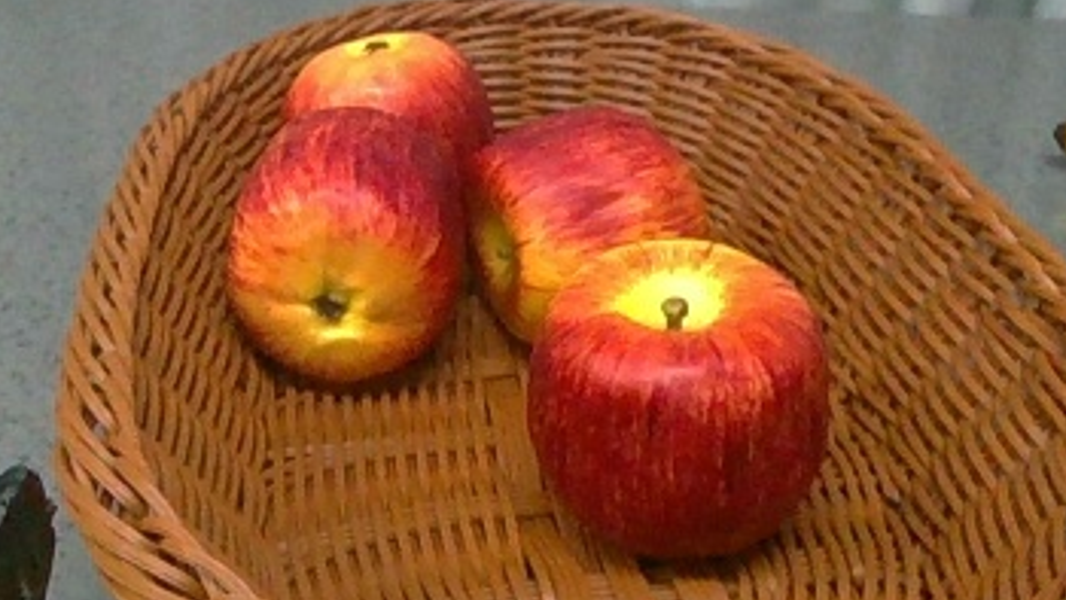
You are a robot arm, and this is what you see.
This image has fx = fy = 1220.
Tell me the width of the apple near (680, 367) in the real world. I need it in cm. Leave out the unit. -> 6.3
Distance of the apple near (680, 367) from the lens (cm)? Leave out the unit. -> 24.7
